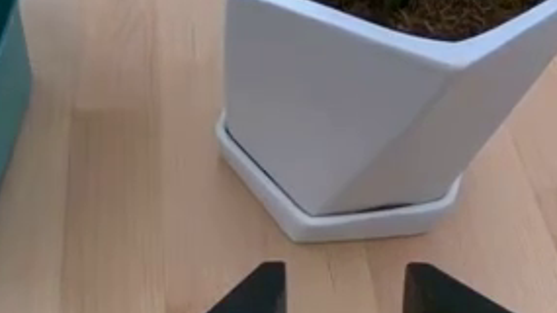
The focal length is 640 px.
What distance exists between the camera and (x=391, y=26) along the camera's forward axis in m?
0.215

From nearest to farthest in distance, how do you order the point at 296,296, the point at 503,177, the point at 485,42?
the point at 485,42 → the point at 296,296 → the point at 503,177

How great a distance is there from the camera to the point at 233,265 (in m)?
0.294

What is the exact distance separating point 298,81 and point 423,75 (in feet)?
0.153

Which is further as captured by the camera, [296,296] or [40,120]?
[40,120]

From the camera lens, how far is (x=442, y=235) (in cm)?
30.6

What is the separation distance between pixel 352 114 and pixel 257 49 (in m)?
0.039

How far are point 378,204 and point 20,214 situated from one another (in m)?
0.170

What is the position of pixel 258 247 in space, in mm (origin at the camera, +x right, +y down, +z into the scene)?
(-9, 43, 300)

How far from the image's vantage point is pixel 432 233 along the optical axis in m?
0.307

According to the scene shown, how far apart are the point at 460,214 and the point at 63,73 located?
8.97 inches

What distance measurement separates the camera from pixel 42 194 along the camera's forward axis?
0.312 meters

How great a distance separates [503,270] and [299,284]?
97mm

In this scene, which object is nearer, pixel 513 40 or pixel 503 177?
pixel 513 40

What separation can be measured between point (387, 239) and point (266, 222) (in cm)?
5.9

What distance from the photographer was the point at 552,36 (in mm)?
213

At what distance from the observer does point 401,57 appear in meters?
0.188

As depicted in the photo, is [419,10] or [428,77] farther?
[419,10]

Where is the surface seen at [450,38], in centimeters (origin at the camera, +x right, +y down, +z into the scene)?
(5.8, -4.0, 21.1)

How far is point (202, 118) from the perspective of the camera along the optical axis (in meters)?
0.342

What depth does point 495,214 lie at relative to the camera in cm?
31.4

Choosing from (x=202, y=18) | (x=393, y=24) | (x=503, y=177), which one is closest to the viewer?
(x=393, y=24)

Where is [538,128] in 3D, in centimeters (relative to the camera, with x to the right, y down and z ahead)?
(14.4, -1.6, 34.6)
